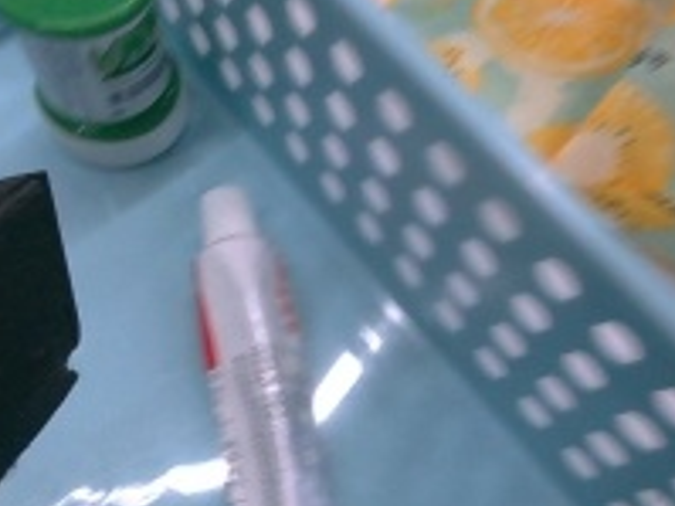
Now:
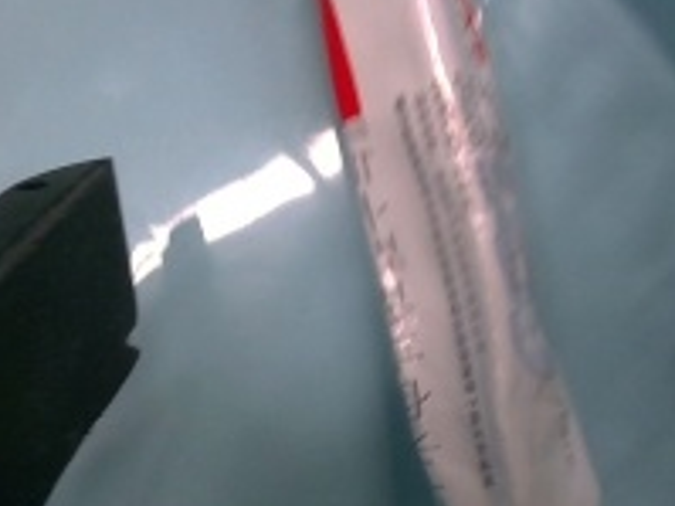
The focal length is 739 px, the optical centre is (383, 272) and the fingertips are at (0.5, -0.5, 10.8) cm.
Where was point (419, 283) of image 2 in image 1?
[245, 466]
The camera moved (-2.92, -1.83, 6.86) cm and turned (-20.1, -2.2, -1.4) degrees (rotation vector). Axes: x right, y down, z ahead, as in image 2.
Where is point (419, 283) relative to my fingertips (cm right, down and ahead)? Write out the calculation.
Same point in image 1: (245, 466)
Lens distortion: small
With the camera's turn undone = (245, 466) rotated by (20.1, 2.2, 1.4) degrees = (276, 199)
Disparity in x = 276 − 419 = -143 px
Pixels from centre = 276 − 383 = -107 px
Depth = (focal length × move right − pixels from centre × move ahead) ÷ disparity = (739 × (-2.92) − (-107) × 6.86) ÷ (-143) = (-2157.88 − (-734.02)) ÷ (-143) = -1423.86 ÷ (-143) = 10.0 cm
Right of the camera = (x − centre x) × depth ÷ focal length = (419 − 383) × 10.0 ÷ 739 = 0.5 cm
Down from the camera = (y − centre y) × depth ÷ focal length = (283 − 272) × 10.0 ÷ 739 = 0.1 cm
Offset = (right, down, depth) − fingertips = (0.5, 0.1, 10.0) − (0.5, -0.5, 10.8) = (0.0, 0.6, -0.8) cm
Between the fingers? yes
